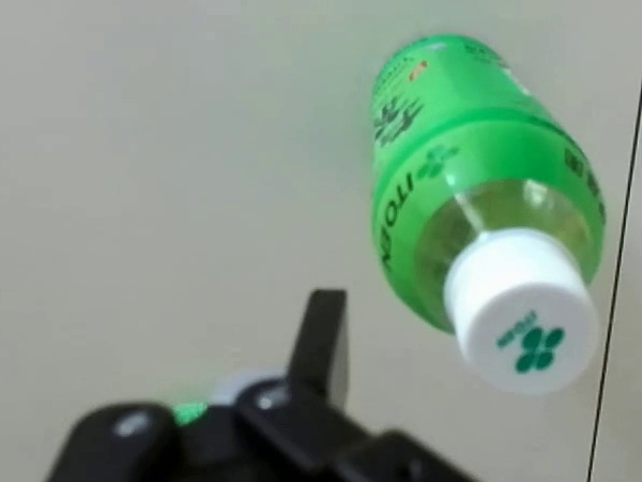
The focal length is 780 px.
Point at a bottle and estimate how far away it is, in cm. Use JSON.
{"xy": [490, 214], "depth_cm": 19.5}
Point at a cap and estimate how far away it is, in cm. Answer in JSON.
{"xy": [519, 302], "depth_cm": 16.9}
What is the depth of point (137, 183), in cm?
36.5
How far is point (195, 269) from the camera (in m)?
0.38
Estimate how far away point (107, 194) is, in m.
0.37
